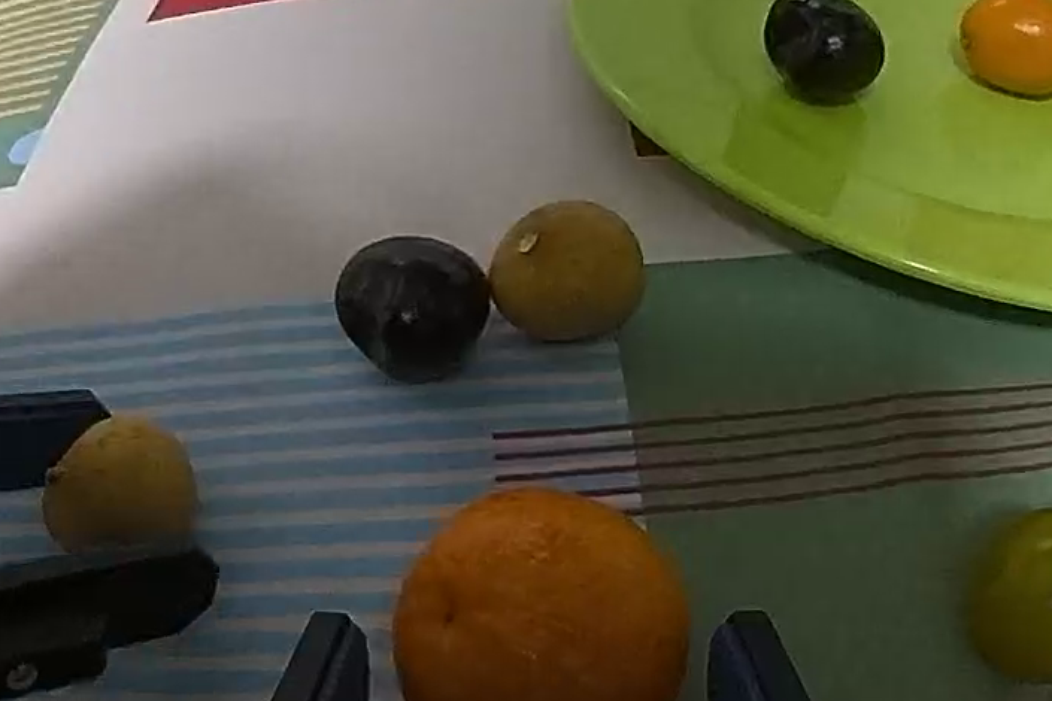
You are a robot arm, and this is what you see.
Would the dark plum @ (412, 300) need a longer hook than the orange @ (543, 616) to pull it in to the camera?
yes
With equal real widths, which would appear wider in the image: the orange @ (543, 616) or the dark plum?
the orange
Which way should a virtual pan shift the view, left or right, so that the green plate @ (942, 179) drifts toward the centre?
right
